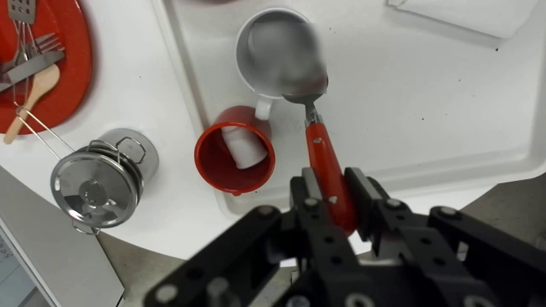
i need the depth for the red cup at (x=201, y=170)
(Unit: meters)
0.366 m
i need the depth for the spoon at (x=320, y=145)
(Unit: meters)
0.186 m
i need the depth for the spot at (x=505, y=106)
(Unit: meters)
0.406 m
